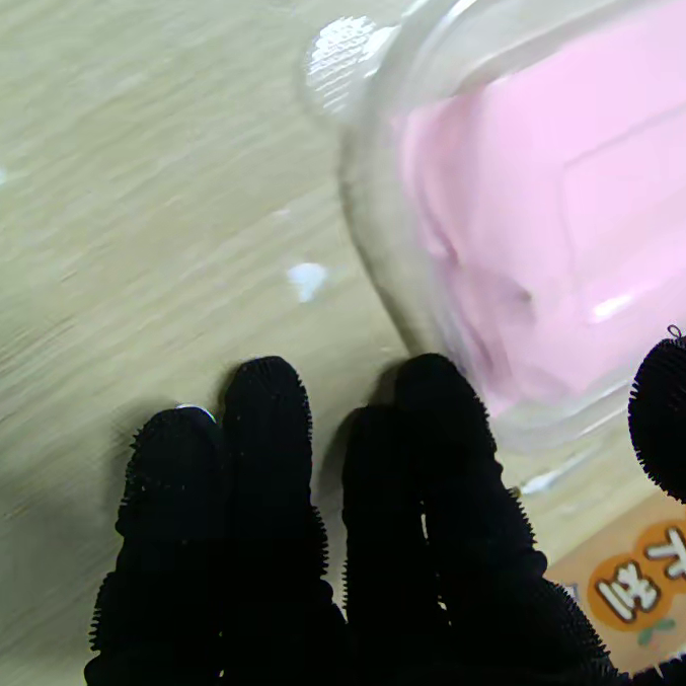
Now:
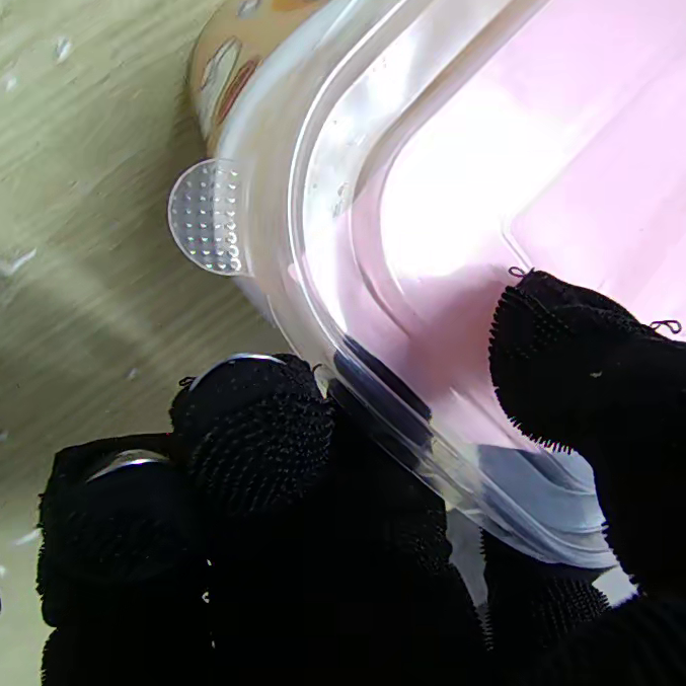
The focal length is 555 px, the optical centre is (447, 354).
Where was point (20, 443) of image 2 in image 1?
out of view
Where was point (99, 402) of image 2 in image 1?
out of view
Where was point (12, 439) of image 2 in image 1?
out of view
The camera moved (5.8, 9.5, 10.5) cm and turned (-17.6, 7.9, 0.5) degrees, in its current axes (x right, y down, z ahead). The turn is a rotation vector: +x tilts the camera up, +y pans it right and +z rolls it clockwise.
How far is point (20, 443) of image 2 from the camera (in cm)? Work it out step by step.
Same point in image 1: out of view, so can't triangulate
Depth by eye ~ 17.9 cm
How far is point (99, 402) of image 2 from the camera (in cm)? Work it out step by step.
Same point in image 1: out of view, so can't triangulate
Depth by eye ~ 18.4 cm
